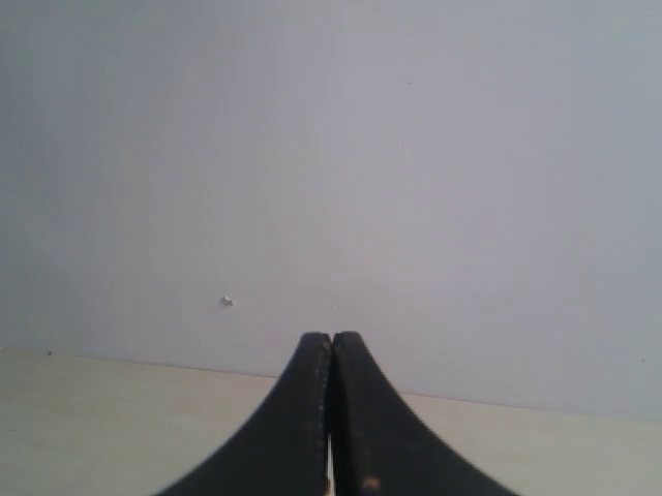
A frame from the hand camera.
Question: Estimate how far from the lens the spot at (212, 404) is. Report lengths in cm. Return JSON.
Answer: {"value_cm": 73.1}

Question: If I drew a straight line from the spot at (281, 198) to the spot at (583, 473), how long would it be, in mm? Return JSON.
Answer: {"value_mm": 469}

